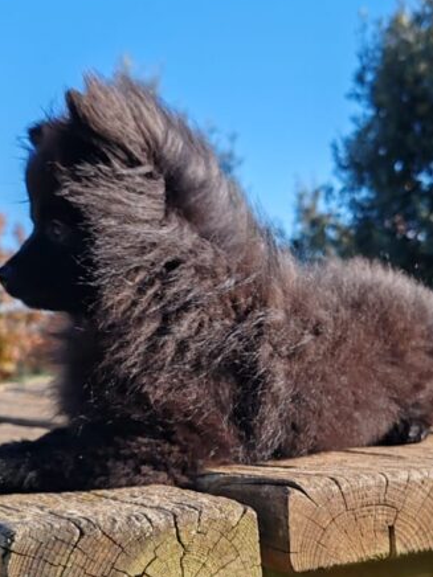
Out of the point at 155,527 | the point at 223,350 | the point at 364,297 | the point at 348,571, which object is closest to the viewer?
the point at 155,527

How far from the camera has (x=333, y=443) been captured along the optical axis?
1514mm

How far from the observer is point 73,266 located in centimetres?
150

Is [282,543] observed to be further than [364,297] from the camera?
No

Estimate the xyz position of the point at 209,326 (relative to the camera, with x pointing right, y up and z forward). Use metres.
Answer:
(-0.01, -0.06, 1.41)

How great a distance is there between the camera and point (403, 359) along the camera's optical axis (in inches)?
65.3

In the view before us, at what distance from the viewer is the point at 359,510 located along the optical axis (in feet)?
3.27

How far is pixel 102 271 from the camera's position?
1.39 m

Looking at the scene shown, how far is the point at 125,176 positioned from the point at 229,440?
17.2 inches

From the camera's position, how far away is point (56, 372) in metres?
1.71

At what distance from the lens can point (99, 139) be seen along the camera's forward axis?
143 cm

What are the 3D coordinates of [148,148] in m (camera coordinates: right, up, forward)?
(-0.10, 0.22, 1.45)

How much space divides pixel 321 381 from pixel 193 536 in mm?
590

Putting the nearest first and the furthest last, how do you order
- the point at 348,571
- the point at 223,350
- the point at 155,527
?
1. the point at 155,527
2. the point at 348,571
3. the point at 223,350

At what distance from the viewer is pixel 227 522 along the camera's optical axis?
968mm

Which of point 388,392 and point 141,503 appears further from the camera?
point 388,392

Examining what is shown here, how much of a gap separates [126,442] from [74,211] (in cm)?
41

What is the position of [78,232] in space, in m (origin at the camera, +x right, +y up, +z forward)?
(-0.22, 0.09, 1.47)

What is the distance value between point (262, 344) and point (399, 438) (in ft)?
1.31

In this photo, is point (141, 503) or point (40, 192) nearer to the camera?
point (141, 503)

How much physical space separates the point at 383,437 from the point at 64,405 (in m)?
0.59

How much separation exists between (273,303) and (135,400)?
292 millimetres

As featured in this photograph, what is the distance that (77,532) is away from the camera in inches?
35.3
